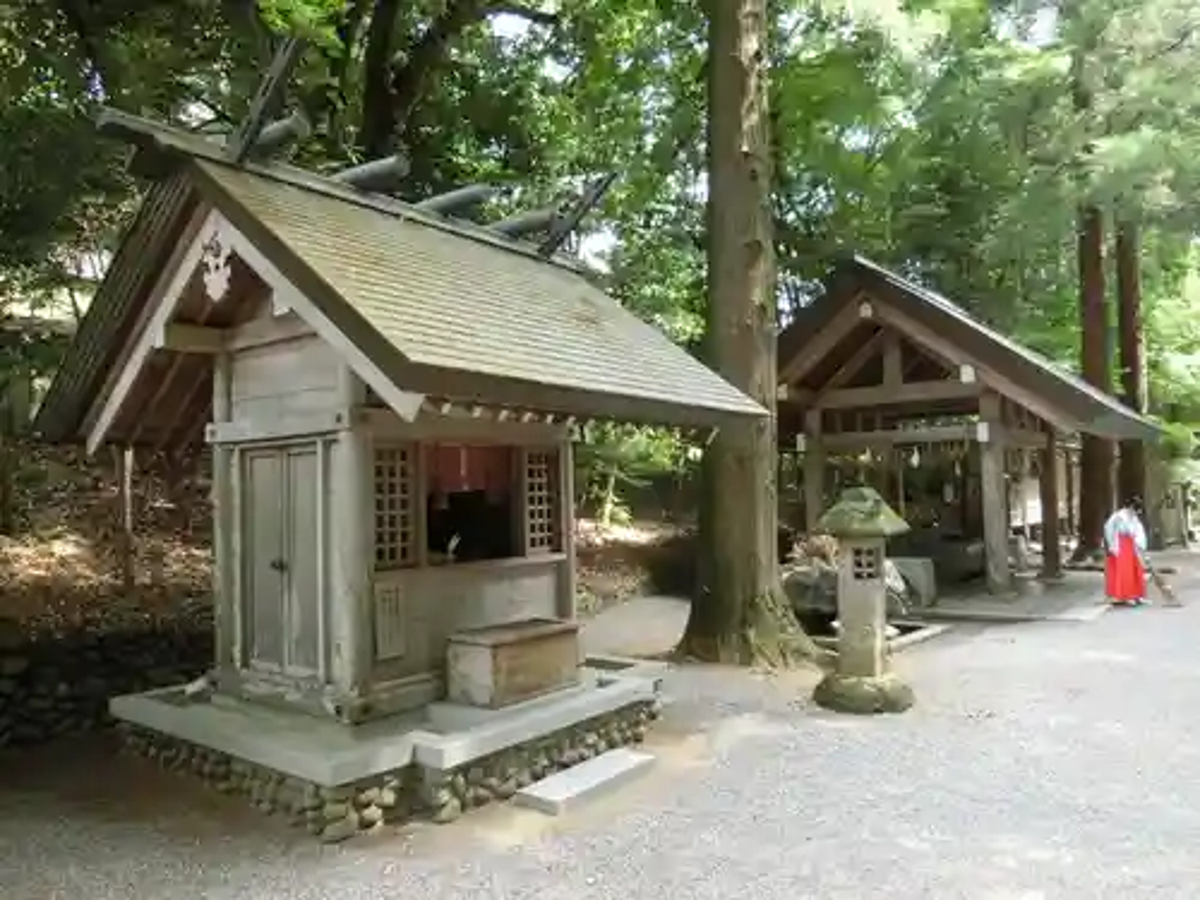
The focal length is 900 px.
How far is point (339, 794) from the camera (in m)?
5.20
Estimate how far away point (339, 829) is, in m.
5.18
